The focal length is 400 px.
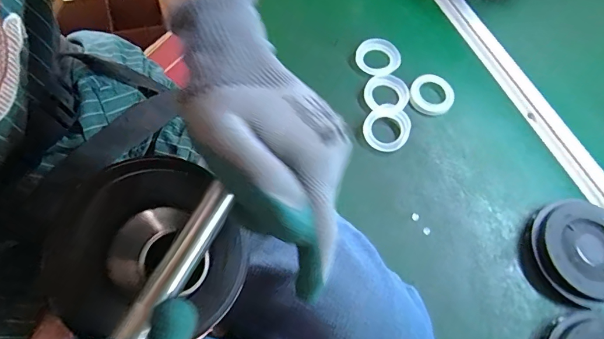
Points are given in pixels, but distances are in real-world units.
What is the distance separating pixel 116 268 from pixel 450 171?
0.40 m

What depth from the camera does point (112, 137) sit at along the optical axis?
0.35 m

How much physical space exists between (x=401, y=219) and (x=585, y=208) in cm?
21.8

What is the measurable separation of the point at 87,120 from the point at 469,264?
1.384ft

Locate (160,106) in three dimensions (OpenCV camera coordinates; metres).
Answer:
(-0.142, -0.064, 0.403)

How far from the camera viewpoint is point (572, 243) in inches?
18.00

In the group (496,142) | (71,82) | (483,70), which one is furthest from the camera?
(483,70)

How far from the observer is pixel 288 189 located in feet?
0.58

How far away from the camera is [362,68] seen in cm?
55.1

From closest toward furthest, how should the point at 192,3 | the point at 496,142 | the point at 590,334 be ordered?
the point at 192,3 → the point at 590,334 → the point at 496,142

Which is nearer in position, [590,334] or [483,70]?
[590,334]

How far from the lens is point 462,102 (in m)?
0.55

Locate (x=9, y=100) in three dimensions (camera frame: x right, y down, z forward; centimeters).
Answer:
(-17.4, -4.1, 23.9)

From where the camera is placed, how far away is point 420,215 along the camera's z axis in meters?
0.48

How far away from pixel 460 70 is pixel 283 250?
1.344 feet

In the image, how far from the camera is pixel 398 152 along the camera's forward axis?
50.8 cm

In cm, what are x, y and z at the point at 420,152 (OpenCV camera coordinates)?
(15.1, -2.1, 51.0)

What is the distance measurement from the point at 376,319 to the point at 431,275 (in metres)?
0.19

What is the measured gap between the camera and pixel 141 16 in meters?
0.88

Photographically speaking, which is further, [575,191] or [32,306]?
[575,191]

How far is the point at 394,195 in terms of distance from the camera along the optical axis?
1.589 ft

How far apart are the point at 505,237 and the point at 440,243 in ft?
0.26
